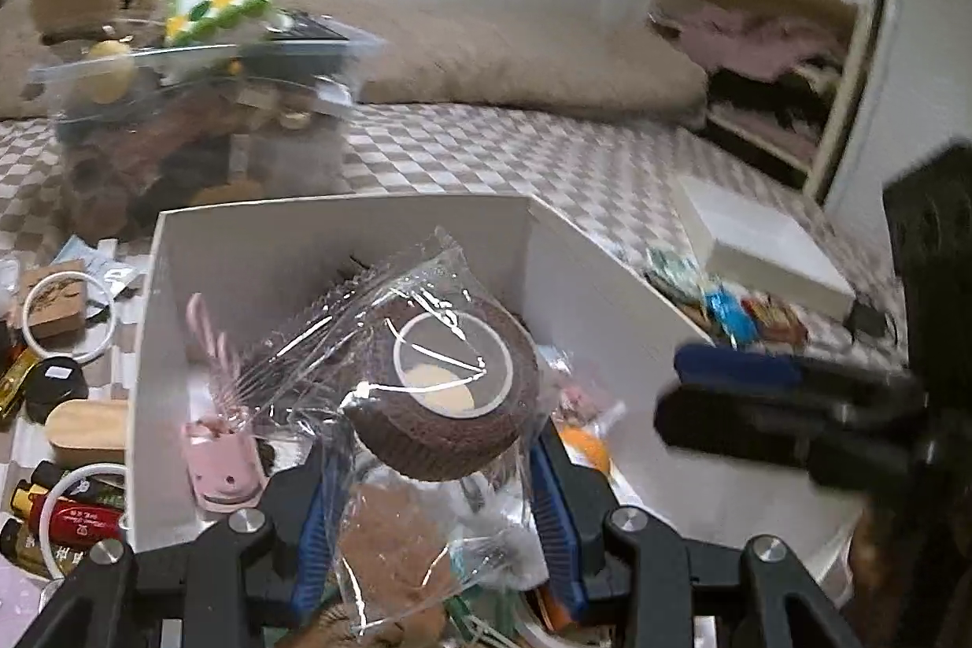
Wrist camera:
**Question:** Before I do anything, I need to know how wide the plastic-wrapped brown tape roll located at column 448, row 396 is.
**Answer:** 4.0cm

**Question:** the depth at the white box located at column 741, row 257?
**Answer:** 54.7cm

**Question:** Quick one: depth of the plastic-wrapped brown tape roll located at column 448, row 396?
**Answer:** 10.2cm

